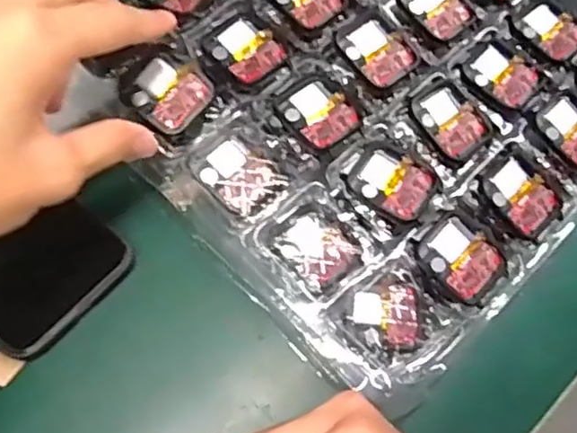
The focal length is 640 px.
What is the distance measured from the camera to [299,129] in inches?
13.27

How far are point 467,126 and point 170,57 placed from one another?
16.4 cm

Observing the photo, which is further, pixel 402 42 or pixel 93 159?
pixel 402 42

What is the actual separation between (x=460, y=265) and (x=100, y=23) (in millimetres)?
200

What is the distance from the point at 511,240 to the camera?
33.4 centimetres

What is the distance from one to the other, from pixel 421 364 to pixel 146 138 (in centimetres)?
17.3

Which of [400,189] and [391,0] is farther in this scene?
[391,0]

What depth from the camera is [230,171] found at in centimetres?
34.5

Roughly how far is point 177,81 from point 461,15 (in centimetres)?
17.1

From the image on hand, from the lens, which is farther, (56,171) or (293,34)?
(293,34)

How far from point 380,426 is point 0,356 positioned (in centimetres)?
19.1

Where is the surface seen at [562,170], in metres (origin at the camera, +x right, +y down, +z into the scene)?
(0.155, -0.026, 0.349)

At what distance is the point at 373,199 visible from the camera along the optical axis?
327 mm

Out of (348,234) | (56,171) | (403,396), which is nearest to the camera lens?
(56,171)

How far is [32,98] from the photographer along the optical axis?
0.245 m

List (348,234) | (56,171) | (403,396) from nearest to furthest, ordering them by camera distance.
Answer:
(56,171) → (403,396) → (348,234)

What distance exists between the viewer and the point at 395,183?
1.083 ft

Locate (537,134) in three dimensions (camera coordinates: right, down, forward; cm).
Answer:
(13.9, -4.6, 34.5)

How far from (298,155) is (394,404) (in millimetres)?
138

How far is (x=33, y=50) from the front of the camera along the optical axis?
0.239 metres

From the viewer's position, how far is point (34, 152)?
0.819ft

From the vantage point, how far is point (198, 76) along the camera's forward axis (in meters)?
0.339

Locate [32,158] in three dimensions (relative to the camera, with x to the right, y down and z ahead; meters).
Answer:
(-0.096, -0.022, 0.249)
